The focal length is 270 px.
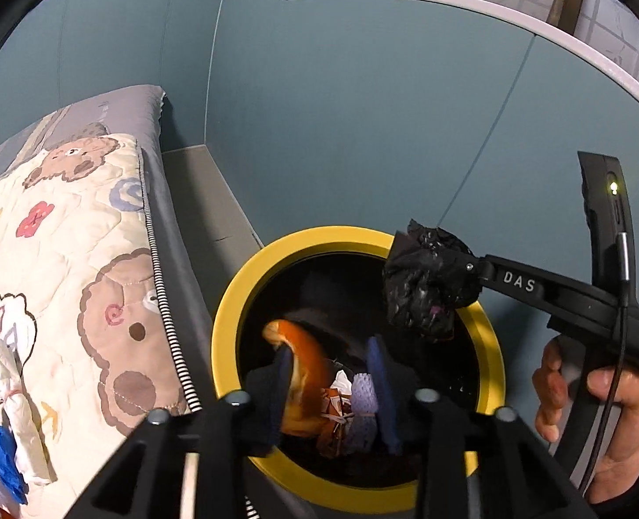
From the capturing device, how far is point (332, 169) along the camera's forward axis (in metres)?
0.55

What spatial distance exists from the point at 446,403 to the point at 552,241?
0.29 m

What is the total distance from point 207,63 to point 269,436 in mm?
1656

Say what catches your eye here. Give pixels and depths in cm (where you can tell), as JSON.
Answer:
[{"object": "cream bear-print quilt", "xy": [67, 253]}, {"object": "curved orange peel", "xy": [306, 376]}, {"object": "round yellow-rimmed trash bin", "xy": [243, 297], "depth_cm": 20.9}]

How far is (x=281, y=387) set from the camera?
3.42 inches

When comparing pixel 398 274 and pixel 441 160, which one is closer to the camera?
pixel 398 274

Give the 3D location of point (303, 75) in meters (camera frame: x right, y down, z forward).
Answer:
(-0.043, -0.438, 0.533)

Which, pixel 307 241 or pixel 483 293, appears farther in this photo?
pixel 483 293

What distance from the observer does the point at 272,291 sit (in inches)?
9.81

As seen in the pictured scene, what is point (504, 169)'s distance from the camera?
0.858 feet

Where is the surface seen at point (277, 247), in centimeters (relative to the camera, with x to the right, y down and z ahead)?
(-3.9, -1.1, 25.0)

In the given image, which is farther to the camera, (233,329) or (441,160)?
(441,160)

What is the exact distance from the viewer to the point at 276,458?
0.435 ft

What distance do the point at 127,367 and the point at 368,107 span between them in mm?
495

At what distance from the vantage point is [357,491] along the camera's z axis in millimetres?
125

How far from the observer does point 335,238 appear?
0.28 metres

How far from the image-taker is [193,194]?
1.14 meters

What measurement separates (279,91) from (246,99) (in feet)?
0.90
